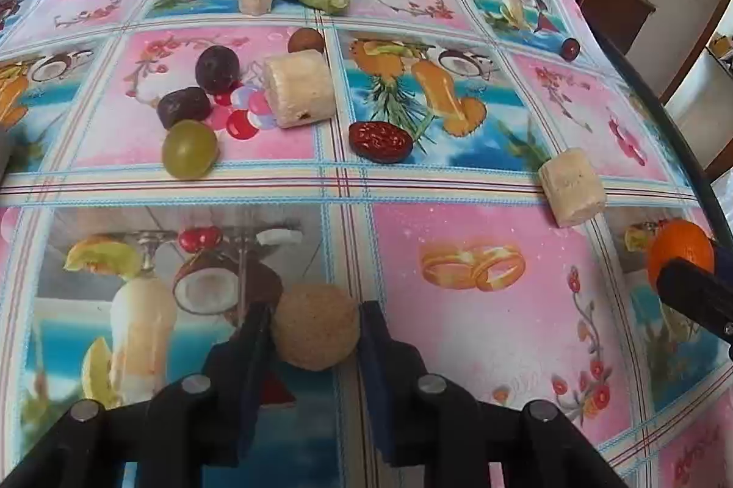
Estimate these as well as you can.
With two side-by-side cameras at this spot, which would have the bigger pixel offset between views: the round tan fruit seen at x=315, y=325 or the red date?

the round tan fruit

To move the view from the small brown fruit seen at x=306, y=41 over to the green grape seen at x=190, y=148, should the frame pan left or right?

left

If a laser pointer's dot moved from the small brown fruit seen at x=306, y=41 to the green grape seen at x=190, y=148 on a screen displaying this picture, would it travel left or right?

left

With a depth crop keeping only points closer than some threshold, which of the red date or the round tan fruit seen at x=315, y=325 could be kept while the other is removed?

the round tan fruit

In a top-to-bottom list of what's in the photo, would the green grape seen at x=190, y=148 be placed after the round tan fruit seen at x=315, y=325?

no

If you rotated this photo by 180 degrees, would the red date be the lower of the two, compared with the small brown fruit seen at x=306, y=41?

no

